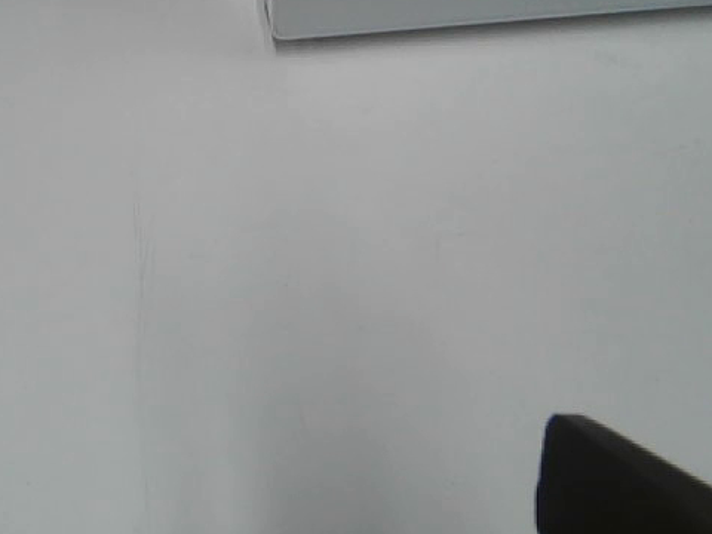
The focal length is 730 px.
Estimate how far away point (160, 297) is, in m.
0.430
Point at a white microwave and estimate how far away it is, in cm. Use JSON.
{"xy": [306, 8], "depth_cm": 46.0}
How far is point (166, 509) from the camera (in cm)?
37.1
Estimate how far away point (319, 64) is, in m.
0.507
